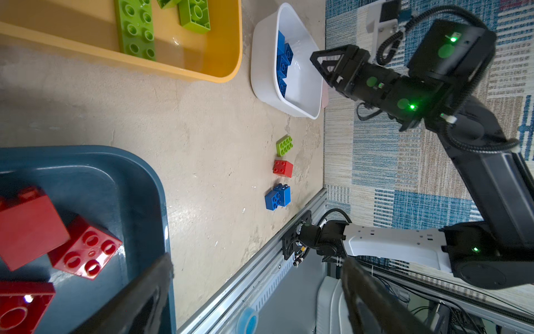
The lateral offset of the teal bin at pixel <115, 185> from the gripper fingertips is 146 mm to the left.
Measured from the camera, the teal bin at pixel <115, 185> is 189 mm away.
